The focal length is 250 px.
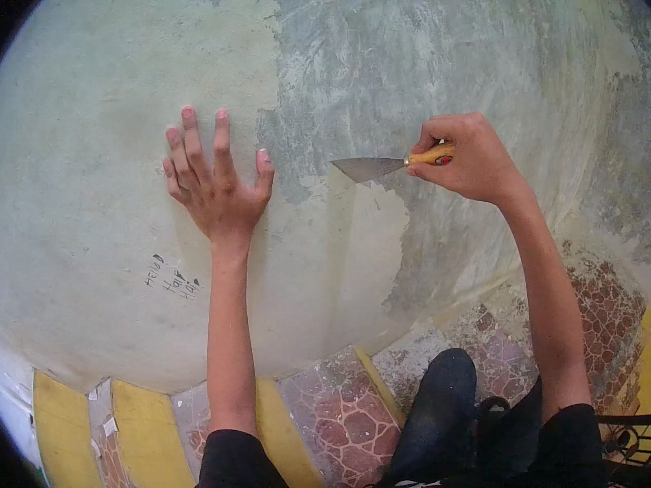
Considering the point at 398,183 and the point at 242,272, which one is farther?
the point at 398,183

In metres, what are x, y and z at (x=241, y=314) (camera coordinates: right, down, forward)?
(-0.109, 0.090, 0.300)

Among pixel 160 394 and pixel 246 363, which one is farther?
pixel 160 394

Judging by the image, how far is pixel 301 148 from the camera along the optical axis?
0.961 ft

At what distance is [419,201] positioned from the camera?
0.443 m

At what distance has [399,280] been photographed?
608 mm

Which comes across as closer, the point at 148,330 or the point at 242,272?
the point at 242,272

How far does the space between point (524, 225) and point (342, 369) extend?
2.225 feet

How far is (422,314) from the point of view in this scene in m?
0.865

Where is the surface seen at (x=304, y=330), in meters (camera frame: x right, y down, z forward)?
(-0.053, 0.209, 0.582)

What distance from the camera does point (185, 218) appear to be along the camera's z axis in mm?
285

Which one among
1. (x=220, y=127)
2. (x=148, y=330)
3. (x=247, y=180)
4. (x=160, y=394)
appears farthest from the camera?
(x=160, y=394)

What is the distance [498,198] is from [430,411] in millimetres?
496

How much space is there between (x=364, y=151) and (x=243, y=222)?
0.619 ft

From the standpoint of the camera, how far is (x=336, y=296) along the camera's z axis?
0.538m

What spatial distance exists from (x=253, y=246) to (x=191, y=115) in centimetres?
20.9

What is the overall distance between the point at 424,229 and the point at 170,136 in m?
0.482

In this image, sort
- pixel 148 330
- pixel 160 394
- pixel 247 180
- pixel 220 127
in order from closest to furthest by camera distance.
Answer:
pixel 220 127 < pixel 247 180 < pixel 148 330 < pixel 160 394

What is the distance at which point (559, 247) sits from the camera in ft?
3.728

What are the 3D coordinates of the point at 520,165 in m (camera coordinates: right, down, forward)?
(0.532, -0.215, 0.505)

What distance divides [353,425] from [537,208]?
28.07 inches

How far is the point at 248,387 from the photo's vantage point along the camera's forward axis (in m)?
0.294

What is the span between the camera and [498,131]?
39.3 cm
